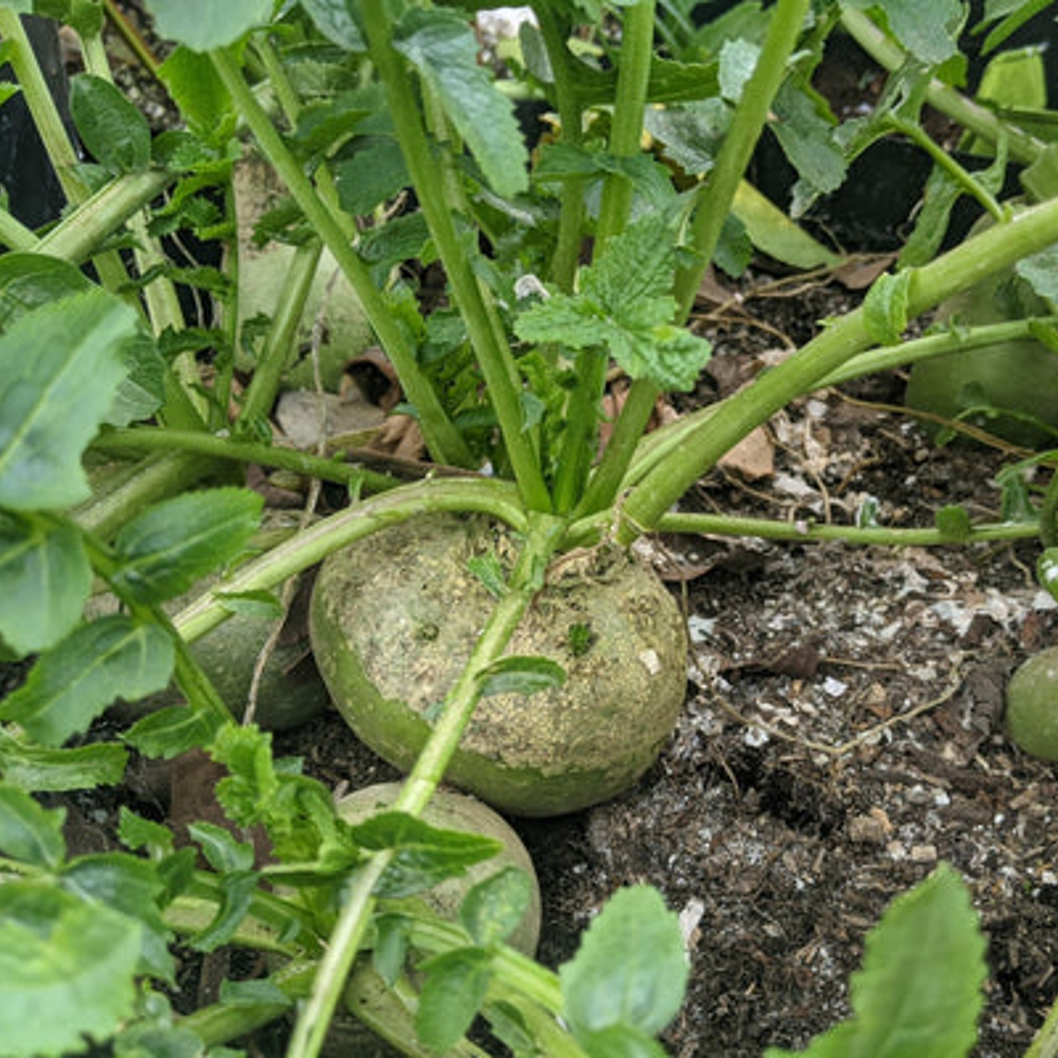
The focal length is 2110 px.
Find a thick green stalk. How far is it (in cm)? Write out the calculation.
Location: (350, 263)
Edges: (218, 51), (466, 464)
Apparent size = √((466 - 218)² + (464 - 51)²) = 482 px
Real size ≈ 13.3 cm
Depth = focal length × real size / apparent size = 2110 × 13.3 / 482 = 58.2 cm
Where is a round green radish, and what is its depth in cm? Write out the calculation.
Location: (509, 736)
Edges: (313, 601), (675, 720)
Apparent size = √((675 - 313)² + (720 - 601)²) = 381 px
Real size ≈ 11.1 cm
Depth = focal length × real size / apparent size = 2110 × 11.1 / 381 = 61.5 cm
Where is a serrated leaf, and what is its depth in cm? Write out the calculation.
Location: (466, 93)
Edges: (416, 9), (522, 191)
Apparent size = √((522 - 416)² + (191 - 9)²) = 211 px
Real size ≈ 4.6 cm
Depth = focal length × real size / apparent size = 2110 × 4.6 / 211 = 46.0 cm
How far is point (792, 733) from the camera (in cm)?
68.0
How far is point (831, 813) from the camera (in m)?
0.66
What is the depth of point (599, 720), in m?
0.61
